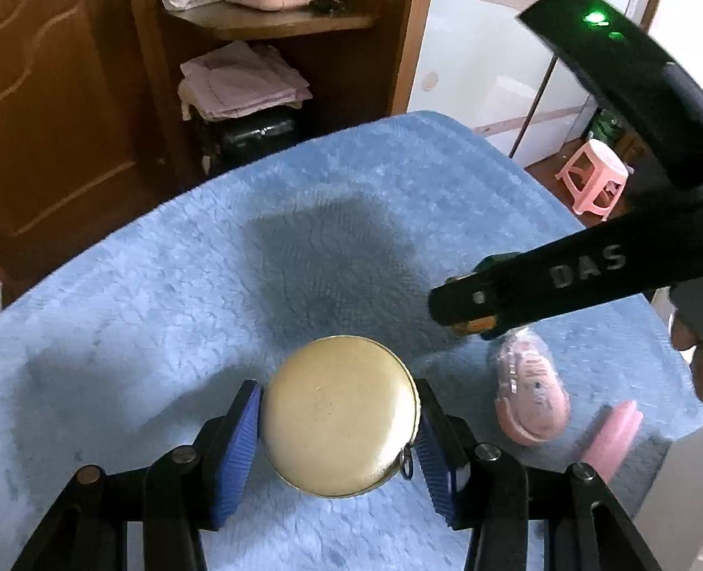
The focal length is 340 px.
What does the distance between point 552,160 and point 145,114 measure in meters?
1.903

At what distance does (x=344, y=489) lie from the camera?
91mm

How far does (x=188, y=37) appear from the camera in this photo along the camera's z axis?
0.702m

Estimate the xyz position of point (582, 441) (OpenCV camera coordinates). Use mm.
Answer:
(157, 101, 170)

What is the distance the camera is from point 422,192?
10.41 inches

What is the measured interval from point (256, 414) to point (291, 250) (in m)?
0.134

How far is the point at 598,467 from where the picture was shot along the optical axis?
143 millimetres

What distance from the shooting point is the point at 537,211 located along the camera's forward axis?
274 mm

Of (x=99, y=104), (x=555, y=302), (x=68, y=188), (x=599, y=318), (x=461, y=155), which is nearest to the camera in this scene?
(x=555, y=302)

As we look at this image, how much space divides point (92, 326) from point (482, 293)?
0.739 feet

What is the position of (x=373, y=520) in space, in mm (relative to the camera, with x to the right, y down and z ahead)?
(13, 119, 142)

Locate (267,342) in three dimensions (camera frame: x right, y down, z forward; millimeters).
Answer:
(-47, 32, 187)

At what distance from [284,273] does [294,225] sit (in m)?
0.040

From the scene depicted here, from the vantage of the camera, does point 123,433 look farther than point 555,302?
Yes

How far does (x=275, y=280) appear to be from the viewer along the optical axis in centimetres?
20.8

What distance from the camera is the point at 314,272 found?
0.703 feet

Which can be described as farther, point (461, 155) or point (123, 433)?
point (461, 155)

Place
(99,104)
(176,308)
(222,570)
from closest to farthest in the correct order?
(222,570) → (176,308) → (99,104)

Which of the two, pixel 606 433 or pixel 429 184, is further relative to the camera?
pixel 429 184

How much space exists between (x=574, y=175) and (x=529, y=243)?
1.616 m

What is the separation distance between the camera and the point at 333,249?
0.738ft

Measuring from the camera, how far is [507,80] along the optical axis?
2.592 feet
